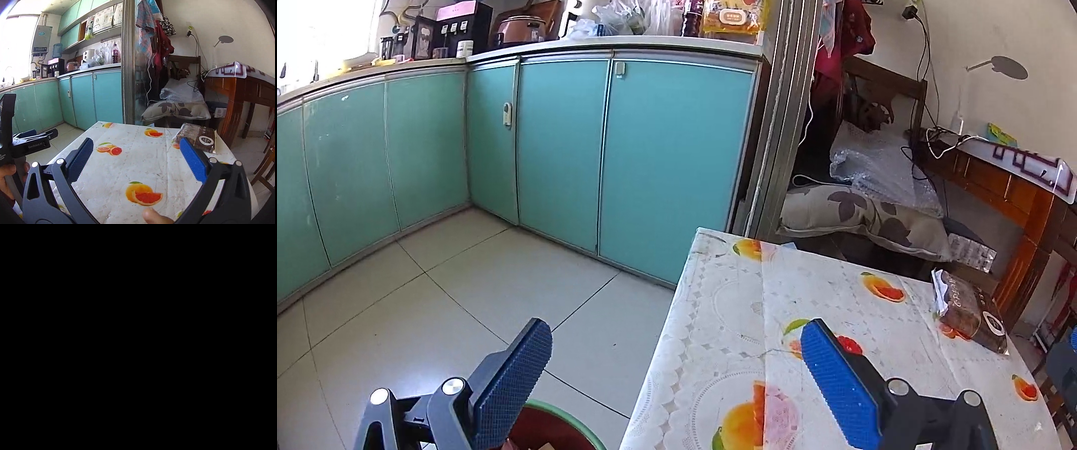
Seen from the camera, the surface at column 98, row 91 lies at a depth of 960 millimeters.
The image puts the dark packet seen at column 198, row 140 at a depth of 273 millimeters.
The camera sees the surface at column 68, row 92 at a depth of 1145 millimeters.
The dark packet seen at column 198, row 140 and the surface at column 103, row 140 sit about 302 millimeters from each other.
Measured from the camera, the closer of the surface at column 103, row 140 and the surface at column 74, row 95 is the surface at column 103, row 140.
